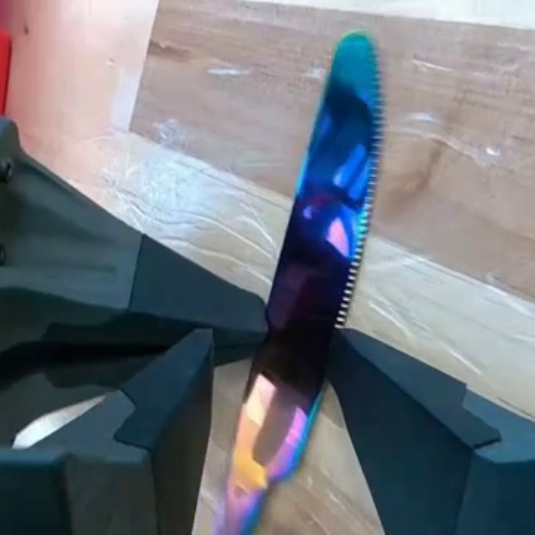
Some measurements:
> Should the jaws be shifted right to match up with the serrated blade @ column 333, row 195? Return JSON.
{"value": true}
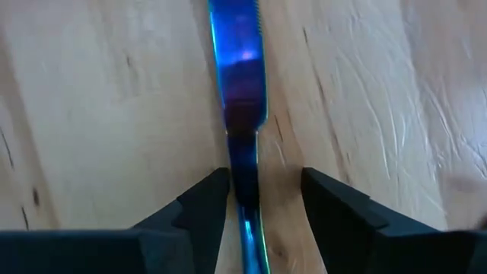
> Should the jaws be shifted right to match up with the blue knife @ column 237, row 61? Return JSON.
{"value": false}
